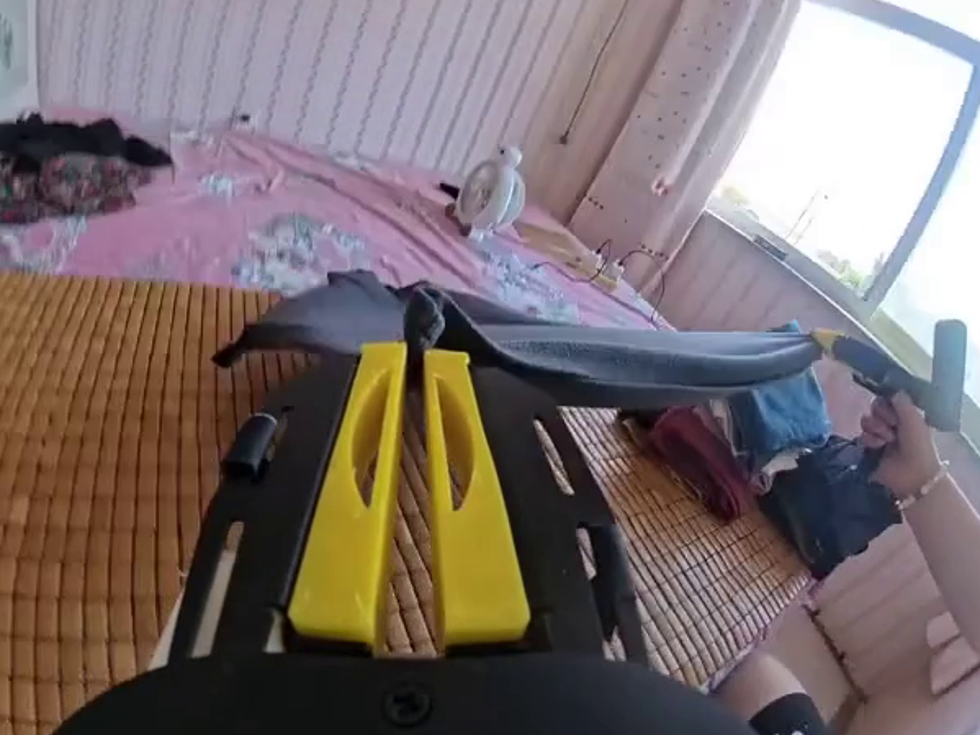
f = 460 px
> Looking at the small fan at (493, 193), how wide is it?
A) 0.1m
B) 0.3m
C) 0.6m
B)
> Measure the straight-line distance from the pink sheet at (241, 210) to the small fan at (493, 193).
A) 0.9m
B) 0.5m
A)
